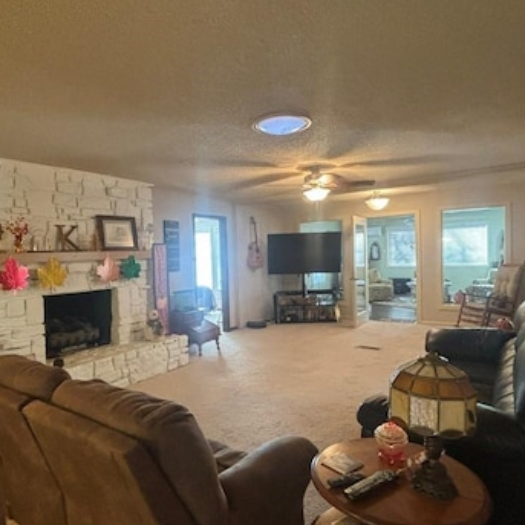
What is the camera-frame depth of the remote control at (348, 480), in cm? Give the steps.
Opposite edges: (329, 488), (360, 472)
Physical size across the line of sight ≈ 12.0 cm
Size in the image = √((360 − 329)² + (488 − 472)²) = 35 px
Focal length ≈ 420 px
Distance from the camera = focal length × physical size / size in the image = 420 × 12.0 / 35 = 144.0 cm
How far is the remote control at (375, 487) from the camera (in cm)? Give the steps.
Opposite edges: (348, 498), (397, 470)
Physical size across the line of sight ≈ 18.6 cm
Size in the image = √((397 − 348)² + (498 − 470)²) = 56 px
Distance from the camera = focal length × physical size / size in the image = 420 × 18.6 / 56 = 139.5 cm
